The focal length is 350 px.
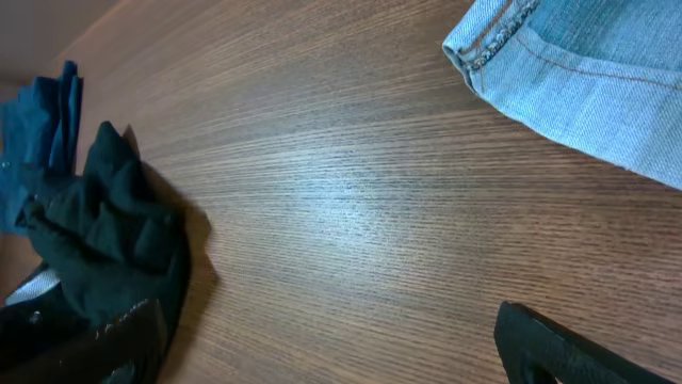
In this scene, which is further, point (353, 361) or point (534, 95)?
point (353, 361)

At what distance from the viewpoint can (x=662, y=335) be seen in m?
0.12

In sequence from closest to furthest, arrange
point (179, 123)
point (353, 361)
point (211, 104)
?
point (353, 361) → point (211, 104) → point (179, 123)

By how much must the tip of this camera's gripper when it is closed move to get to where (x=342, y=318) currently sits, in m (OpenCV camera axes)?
(0.003, 0.038, 0.103)

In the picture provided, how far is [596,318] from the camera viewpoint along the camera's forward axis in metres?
0.13

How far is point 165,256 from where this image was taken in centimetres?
29.1

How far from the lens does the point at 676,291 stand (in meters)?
0.12

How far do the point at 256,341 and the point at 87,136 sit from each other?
42.4 cm

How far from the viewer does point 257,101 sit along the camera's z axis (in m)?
0.26

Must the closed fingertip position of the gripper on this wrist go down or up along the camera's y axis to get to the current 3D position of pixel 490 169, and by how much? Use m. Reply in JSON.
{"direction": "up", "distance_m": 0.045}

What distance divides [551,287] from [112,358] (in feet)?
0.49

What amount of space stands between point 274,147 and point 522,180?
0.529ft

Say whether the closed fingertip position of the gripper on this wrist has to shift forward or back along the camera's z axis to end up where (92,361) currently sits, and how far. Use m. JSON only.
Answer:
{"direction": "back", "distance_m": 0.029}

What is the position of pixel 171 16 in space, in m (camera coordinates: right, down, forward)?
(-0.179, -0.187, 0.368)

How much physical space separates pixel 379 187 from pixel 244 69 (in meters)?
0.16

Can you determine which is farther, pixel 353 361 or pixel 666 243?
pixel 353 361

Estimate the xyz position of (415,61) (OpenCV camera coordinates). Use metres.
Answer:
(0.042, -0.070, 0.187)

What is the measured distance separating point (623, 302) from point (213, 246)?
10.06 inches

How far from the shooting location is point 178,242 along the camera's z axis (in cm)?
29.9

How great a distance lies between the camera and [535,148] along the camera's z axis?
5.83 inches

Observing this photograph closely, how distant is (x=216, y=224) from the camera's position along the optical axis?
27.8 centimetres

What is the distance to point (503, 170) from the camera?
15.5 centimetres

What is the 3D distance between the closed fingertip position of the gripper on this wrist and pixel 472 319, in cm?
9.0

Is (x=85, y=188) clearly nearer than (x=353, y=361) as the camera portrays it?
No

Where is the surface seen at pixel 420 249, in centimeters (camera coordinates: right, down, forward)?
(4.2, 2.9, 17.4)

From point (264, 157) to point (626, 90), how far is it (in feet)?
0.67

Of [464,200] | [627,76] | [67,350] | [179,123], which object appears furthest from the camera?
[179,123]
